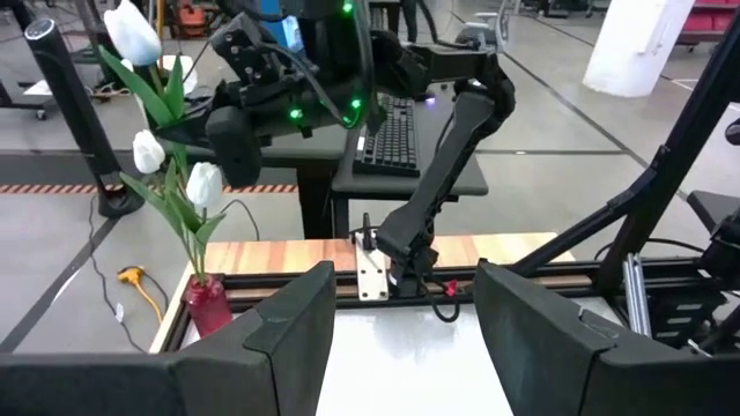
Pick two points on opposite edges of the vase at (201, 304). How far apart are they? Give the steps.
Actual size ~ 5.0 cm
Edges: (188, 310), (224, 295)
Size in the image = sqrt((224 - 188)**2 + (310 - 295)**2) = 39 px
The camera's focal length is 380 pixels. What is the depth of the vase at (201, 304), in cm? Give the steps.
Distance = focal length * actual size / size in the image = 380 * 5.0 / 39 = 48.7 cm
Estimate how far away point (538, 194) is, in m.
2.441
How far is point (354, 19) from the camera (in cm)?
30.8
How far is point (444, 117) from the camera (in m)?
1.159
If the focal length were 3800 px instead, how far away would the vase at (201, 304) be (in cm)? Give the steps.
Distance = focal length * actual size / size in the image = 3800 * 5.0 / 39 = 487.2 cm
